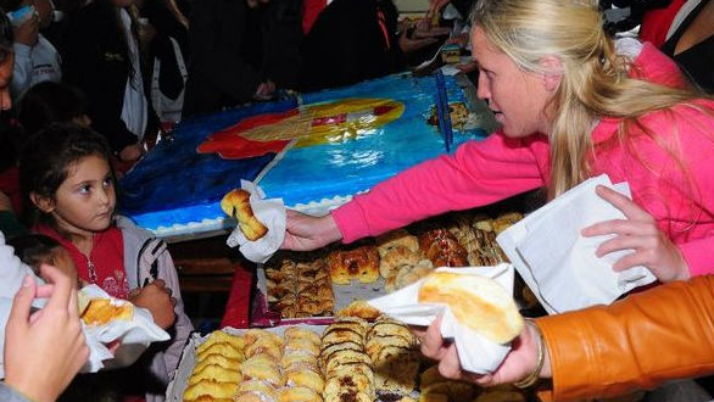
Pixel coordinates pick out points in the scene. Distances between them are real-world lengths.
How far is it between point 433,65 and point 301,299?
11.9 feet

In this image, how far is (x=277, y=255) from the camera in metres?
3.32

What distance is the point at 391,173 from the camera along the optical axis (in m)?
3.42

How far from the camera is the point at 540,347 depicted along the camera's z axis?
1442 millimetres

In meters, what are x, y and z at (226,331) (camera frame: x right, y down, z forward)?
(-0.50, 0.50, 2.60)

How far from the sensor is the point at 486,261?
3.12 metres

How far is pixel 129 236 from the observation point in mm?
2943

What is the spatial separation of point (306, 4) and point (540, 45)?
5803 millimetres

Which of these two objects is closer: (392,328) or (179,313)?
(392,328)

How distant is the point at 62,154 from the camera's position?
2.78 m

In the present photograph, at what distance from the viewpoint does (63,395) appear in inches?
94.9

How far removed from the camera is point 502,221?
339 centimetres

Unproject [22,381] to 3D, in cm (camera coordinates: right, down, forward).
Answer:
(-62, 33, 127)

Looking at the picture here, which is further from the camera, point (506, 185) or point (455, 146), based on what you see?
point (455, 146)

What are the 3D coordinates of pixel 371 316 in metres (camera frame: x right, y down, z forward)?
(0.06, 0.46, 2.66)

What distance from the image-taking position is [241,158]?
3.91m

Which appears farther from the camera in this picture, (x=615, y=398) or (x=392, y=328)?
(x=392, y=328)

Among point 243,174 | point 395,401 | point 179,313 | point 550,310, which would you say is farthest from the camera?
point 243,174

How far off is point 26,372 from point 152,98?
5.86 m

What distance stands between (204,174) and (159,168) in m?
0.42

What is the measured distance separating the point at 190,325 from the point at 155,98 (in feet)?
13.9

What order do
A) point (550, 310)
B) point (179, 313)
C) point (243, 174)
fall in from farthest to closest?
point (243, 174)
point (179, 313)
point (550, 310)

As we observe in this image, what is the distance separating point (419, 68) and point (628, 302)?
186 inches
